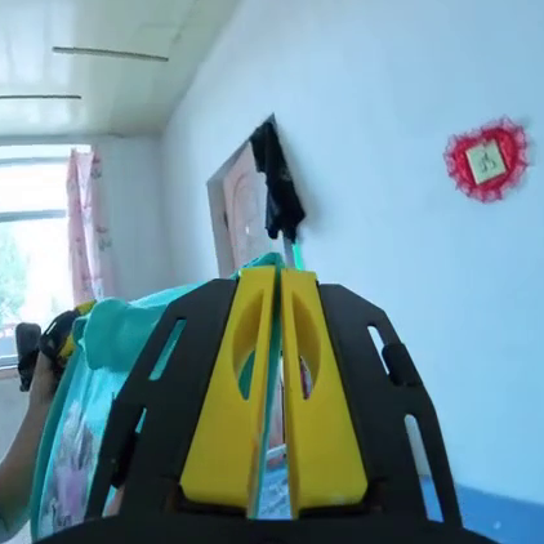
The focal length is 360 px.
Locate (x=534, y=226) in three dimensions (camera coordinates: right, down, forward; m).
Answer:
(0.950, -0.170, 1.101)

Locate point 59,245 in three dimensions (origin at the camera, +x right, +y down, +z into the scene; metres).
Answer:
(-2.860, -0.366, 4.393)

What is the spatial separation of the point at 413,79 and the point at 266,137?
4.170 ft

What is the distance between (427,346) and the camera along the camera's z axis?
5.144 ft

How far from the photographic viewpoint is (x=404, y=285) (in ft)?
5.457

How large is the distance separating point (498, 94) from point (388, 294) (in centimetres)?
104.9

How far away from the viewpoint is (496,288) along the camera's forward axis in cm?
125.3

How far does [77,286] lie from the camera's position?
4243 millimetres

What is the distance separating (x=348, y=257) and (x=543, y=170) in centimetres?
111.8

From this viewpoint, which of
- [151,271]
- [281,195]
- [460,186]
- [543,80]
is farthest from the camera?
[151,271]

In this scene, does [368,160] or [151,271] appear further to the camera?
[151,271]

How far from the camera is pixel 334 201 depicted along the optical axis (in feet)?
6.686

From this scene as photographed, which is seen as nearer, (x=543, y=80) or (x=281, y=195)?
(x=543, y=80)

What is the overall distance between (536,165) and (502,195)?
18.2cm

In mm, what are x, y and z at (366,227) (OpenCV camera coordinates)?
(493, -234, 1841)

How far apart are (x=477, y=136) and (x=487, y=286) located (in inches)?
23.92

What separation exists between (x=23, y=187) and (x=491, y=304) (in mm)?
5450

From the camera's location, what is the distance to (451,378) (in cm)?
145.6

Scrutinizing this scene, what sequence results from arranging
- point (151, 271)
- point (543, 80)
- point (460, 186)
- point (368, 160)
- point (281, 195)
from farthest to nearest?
point (151, 271)
point (281, 195)
point (368, 160)
point (460, 186)
point (543, 80)

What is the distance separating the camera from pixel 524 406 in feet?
3.793

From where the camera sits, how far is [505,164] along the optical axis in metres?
1.173

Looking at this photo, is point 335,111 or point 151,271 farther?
point 151,271

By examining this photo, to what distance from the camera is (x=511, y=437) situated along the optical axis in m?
1.197
